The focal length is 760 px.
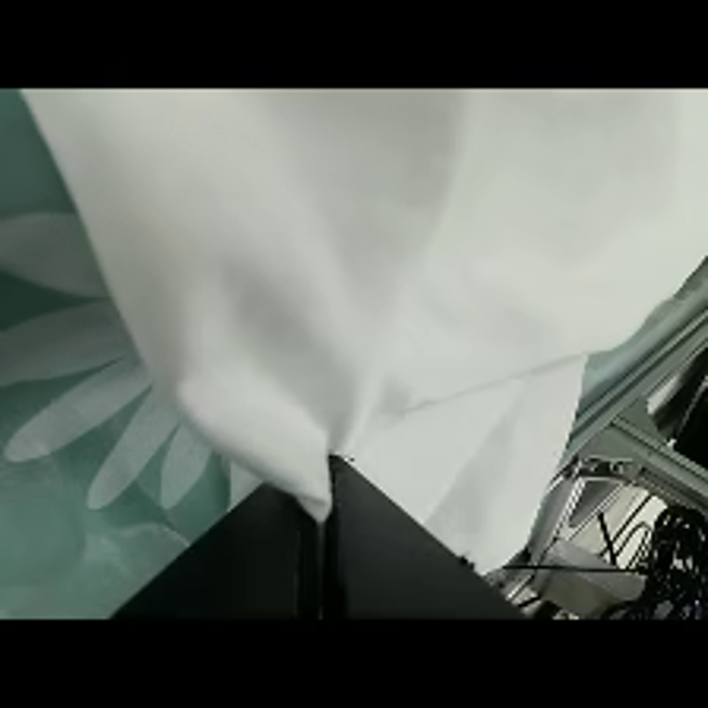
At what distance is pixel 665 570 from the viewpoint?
40.5 centimetres

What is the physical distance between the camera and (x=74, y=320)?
0.139 metres

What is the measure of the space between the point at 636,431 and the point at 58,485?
35.1 centimetres

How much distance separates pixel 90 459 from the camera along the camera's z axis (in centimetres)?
16.0

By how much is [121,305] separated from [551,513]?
0.380 metres

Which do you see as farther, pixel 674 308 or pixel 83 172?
pixel 674 308

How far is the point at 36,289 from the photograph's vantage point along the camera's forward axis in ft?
0.425

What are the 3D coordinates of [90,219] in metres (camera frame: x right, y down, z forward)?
(-0.041, -0.025, 0.131)

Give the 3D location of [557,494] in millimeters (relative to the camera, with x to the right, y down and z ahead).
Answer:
(136, 77, 452)

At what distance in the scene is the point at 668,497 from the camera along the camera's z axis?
0.405 metres

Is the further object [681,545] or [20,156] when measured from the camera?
[681,545]

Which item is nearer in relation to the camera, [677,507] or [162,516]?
[162,516]

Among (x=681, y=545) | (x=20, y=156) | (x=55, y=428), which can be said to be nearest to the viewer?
(x=20, y=156)

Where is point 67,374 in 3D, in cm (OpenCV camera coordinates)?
(-5.0, 0.2, 14.4)

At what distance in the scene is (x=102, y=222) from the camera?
0.133 meters

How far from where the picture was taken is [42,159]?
11.9 cm

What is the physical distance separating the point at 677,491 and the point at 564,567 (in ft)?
0.361

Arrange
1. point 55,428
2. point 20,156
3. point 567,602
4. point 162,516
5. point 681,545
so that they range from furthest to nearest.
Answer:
point 567,602
point 681,545
point 162,516
point 55,428
point 20,156

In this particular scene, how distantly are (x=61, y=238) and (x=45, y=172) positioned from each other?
0.012 metres

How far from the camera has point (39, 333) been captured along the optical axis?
0.442 ft

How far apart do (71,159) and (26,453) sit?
0.193 feet

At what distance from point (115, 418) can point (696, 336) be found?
1.537 ft

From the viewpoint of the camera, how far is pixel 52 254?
12.8cm
